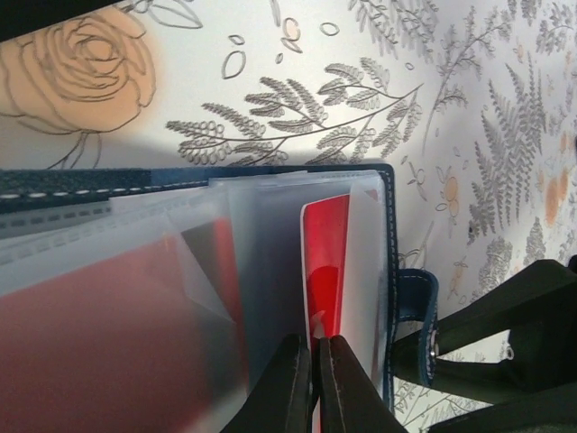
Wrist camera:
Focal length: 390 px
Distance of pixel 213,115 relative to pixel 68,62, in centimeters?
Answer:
3.1cm.
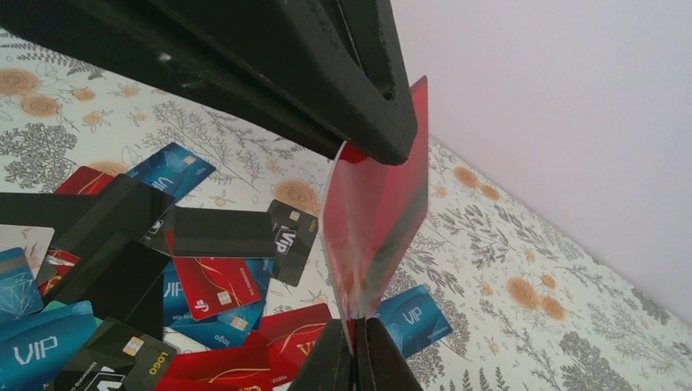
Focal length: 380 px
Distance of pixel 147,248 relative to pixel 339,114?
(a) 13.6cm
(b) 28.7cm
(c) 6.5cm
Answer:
b
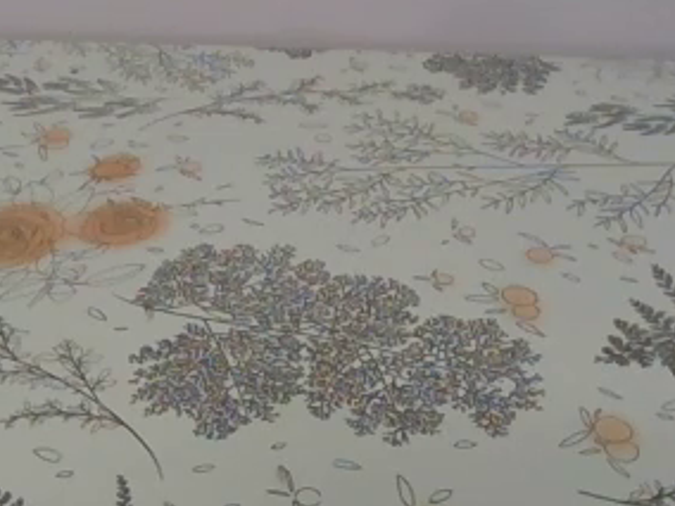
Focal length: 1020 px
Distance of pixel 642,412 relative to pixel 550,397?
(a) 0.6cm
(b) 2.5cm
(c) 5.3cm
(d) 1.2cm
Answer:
b
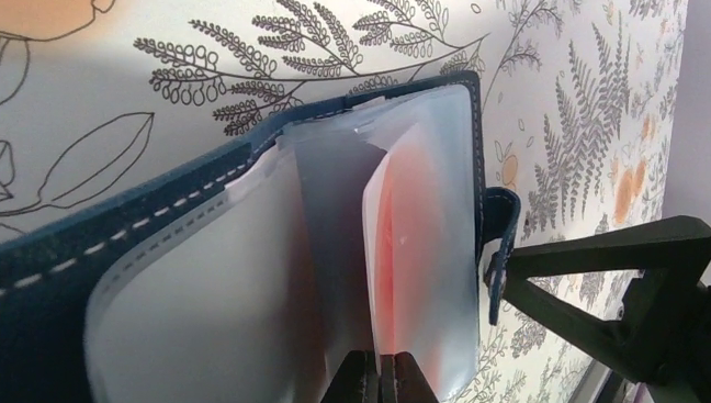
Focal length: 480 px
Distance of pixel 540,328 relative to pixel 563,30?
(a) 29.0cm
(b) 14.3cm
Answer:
b
